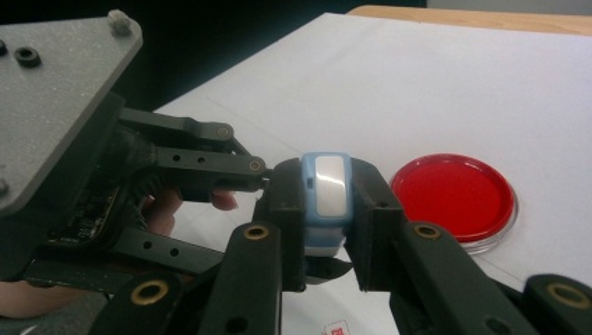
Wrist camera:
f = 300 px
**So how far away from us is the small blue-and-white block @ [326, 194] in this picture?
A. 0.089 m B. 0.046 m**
A

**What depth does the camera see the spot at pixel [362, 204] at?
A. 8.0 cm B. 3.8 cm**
A

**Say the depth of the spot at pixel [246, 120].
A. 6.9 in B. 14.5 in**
B

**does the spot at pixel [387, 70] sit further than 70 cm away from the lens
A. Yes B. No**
B

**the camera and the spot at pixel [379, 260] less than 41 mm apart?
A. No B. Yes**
A

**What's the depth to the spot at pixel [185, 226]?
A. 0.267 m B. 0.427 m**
A

